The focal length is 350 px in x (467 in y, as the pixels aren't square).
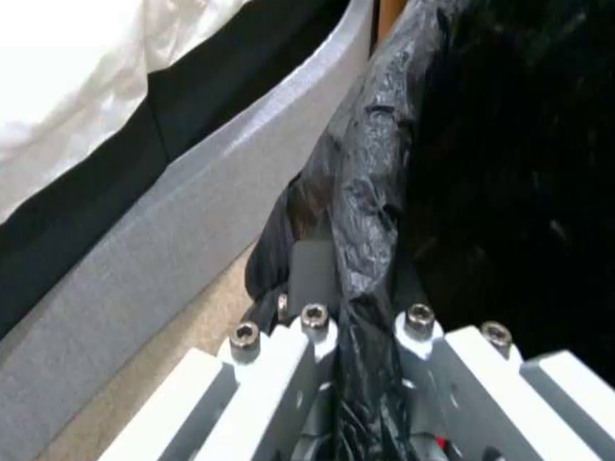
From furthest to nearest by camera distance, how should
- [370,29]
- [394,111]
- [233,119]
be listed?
[370,29], [233,119], [394,111]

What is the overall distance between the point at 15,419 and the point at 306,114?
55.7 centimetres

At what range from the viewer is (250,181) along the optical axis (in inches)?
24.26

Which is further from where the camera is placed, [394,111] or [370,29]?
[370,29]

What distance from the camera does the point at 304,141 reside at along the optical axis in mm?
698

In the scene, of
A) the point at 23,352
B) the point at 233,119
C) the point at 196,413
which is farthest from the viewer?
the point at 233,119

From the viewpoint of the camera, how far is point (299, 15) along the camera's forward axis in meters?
0.665

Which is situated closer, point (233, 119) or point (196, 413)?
point (196, 413)

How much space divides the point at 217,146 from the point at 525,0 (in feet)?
1.538

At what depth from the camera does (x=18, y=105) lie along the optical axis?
0.283 metres

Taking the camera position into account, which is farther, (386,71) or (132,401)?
(132,401)

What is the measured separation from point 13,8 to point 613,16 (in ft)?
1.238

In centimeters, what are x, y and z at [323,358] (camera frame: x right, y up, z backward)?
(0.4, -2.6, -9.3)

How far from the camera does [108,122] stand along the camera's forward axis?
36.6 cm

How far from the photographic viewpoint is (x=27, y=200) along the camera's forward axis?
0.348 meters

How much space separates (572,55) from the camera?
164 mm

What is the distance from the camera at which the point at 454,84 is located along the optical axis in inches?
6.74

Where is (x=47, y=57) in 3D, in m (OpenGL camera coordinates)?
(-0.216, 0.108, -0.291)

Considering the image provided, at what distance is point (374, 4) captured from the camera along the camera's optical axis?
3.028 feet

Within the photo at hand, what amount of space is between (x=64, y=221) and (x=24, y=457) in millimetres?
259

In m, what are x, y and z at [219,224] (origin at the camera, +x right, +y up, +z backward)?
(-0.149, 0.008, -0.596)

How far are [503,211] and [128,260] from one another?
0.461 m

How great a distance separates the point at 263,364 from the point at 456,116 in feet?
0.493
